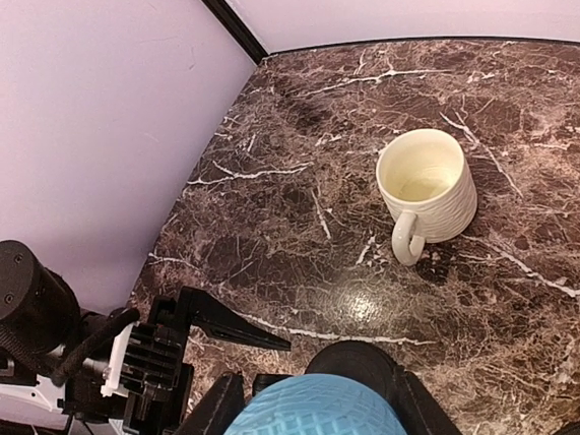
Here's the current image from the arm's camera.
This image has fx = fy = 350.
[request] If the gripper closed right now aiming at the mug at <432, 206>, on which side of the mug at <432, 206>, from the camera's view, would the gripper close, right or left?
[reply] left
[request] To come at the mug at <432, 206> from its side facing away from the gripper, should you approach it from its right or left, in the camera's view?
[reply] right
